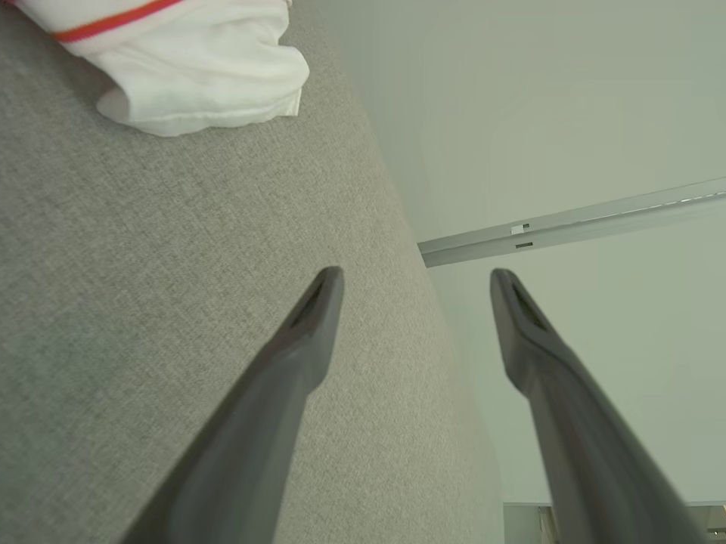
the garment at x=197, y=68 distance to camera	16cm
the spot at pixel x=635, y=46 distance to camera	52cm
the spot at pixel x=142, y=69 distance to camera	13cm
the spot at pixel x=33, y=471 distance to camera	12cm
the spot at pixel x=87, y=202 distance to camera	14cm
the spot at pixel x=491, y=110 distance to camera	63cm
